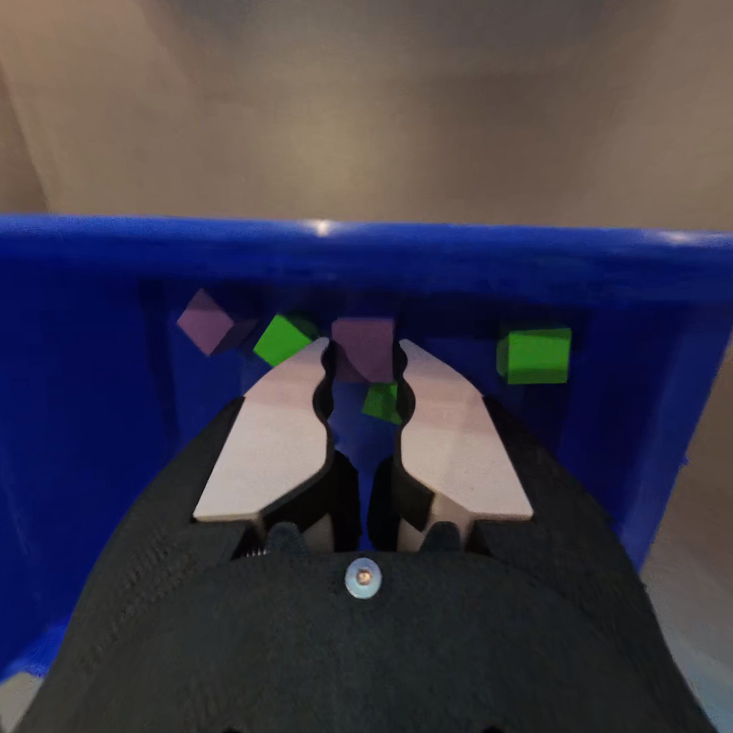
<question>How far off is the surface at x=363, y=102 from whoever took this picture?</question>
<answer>About 14.5 cm.</answer>
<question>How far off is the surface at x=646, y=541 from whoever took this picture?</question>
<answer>About 12.4 cm.</answer>
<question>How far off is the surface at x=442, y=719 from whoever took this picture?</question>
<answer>About 3.7 cm.</answer>
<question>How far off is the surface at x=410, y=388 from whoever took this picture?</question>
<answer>About 9.7 cm.</answer>
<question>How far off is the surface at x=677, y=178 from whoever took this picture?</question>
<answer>About 13.2 cm.</answer>
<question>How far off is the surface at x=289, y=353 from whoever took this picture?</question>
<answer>About 15.7 cm.</answer>
